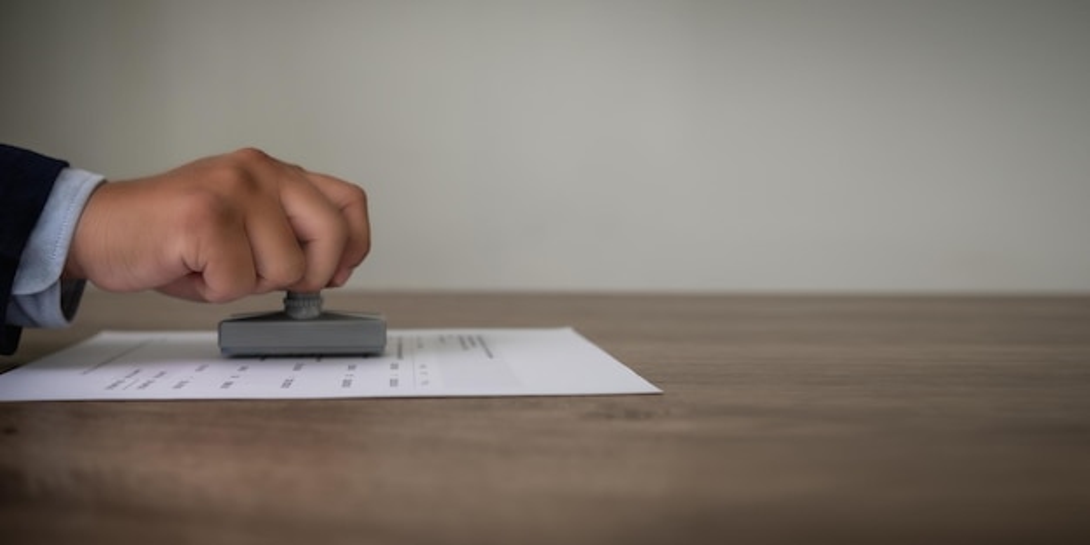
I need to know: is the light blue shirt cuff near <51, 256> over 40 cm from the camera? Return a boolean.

true

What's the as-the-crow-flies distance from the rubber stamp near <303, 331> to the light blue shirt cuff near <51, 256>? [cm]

about 10.0 cm

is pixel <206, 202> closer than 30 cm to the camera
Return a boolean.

false

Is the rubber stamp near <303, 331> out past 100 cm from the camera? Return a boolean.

false

